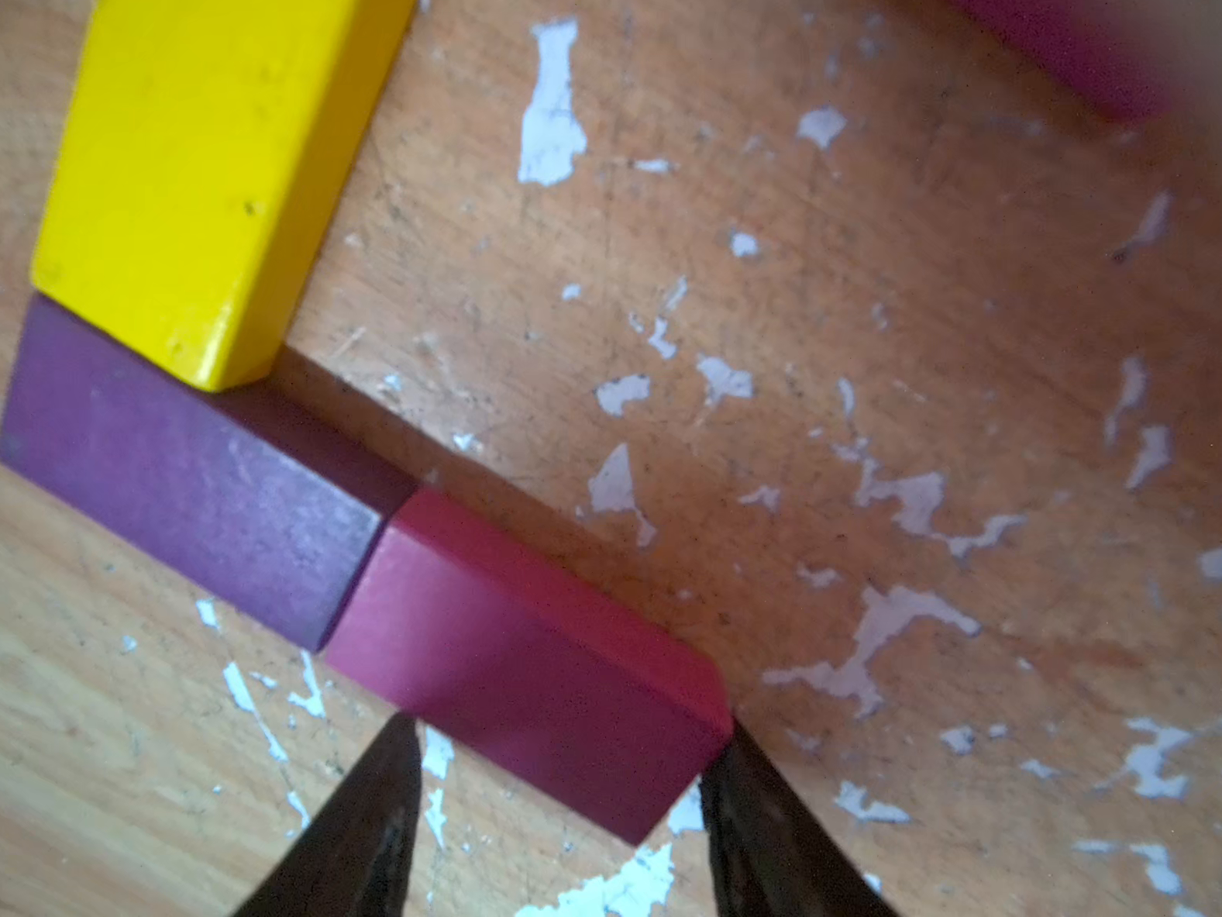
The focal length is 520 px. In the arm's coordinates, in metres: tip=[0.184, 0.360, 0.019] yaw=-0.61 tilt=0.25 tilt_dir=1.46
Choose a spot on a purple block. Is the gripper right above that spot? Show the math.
Purple block: pixel (246, 495)
Where the gripper would land: (564, 741)
Error right in the picture ≈ -0.048 m
Error up in the picture ≈ 0.046 m
Picture right, in the arm's axes = (cos(yaw), sin(yaw)) = (cos(-0.61), sin(-0.61)) = (0.820, -0.573)
Picture up, in the arm's axes = (-sin(yaw), cos(yaw)) = (0.573, 0.820)
Move = error right * picture right + error up * picture up = -0.048 * (0.820, -0.573) + 0.046 * (0.573, 0.820) = (-0.013, 0.065) m
Goal = tip + move = (0.184, 0.360) + (-0.013, 0.065) = (0.171, 0.425) m
Length of the move = sqrt((-0.013)^2 + 0.065^2) = 0.066 m
Lined up (within 0.02 m)? 0.066 >= 0.02, so no
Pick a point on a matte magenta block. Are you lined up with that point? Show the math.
Matte magenta block: pixel (474, 634)
Where the gripper would land: (564, 741)
Error right in the picture ≈ -0.013 m
Error up in the picture ≈ 0.026 m
Picture right, in the arm's axes = (cos(yaw), sin(yaw)) = (cos(-0.61), sin(-0.61)) = (0.820, -0.573)
Picture up, in the arm's axes = (-sin(yaw), cos(yaw)) = (0.573, 0.820)
Move = error right * picture right + error up * picture up = -0.013 * (0.820, -0.573) + 0.026 * (0.573, 0.820) = (0.004, 0.029) m
Goal = tip + move = (0.184, 0.360) + (0.004, 0.029) = (0.188, 0.389) m
Length of the move = sqrt(0.004^2 + 0.029^2) = 0.029 m
Lined up (within 0.02 m)? 0.029 >= 0.02, so no
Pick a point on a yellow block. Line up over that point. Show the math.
Yellow block: pixel (226, 91)
Where the gripper would land: (564, 741)
Error right in the picture ≈ -0.043 m
Error up in the picture ≈ 0.097 m
Picture right, in the arm's axes = (cos(yaw), sin(yaw)) = (cos(-0.61), sin(-0.61)) = (0.820, -0.573)
Picture up, in the arm's axes = (-sin(yaw), cos(yaw)) = (0.573, 0.820)
Move = error right * picture right + error up * picture up = -0.043 * (0.820, -0.573) + 0.097 * (0.573, 0.820) = (0.020, 0.104) m
Goal = tip + move = (0.184, 0.360) + (0.020, 0.104) = (0.204, 0.464) m
Length of the move = sqrt(0.020^2 + 0.104^2) = 0.106 m
Already lined up (within 0.02 m)? 0.106 >= 0.02, so no
